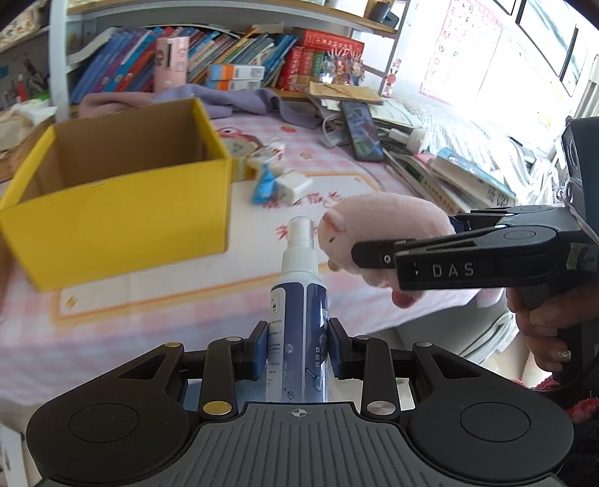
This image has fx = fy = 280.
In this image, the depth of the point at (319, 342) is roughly 0.13 metres.
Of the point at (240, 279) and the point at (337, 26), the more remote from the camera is the point at (337, 26).
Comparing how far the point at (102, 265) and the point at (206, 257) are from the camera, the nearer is the point at (102, 265).
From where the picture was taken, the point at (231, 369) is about 0.08 metres away.
